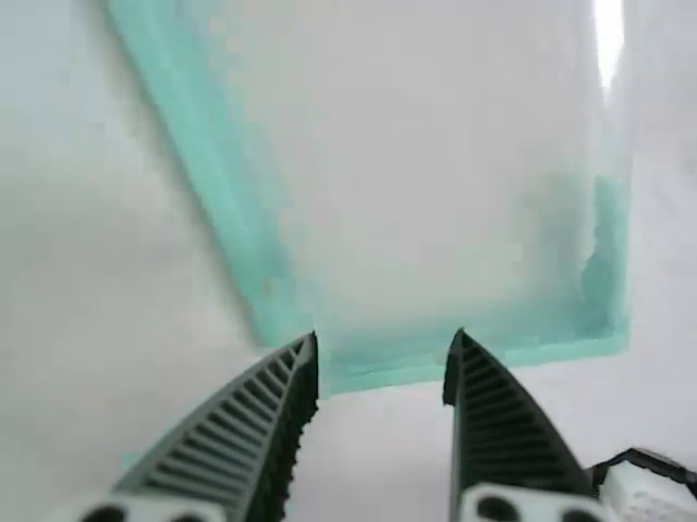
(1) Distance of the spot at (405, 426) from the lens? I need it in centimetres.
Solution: 24.6 cm.
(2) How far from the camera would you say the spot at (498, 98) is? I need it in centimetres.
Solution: 17.7 cm.
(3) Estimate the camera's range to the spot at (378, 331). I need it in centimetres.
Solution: 22.1 cm.
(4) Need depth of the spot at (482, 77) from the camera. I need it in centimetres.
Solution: 17.3 cm.
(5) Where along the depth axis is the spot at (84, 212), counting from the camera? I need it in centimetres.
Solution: 18.8 cm.
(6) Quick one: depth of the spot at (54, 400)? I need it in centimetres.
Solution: 22.5 cm.
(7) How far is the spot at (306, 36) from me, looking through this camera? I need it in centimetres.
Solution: 16.4 cm.
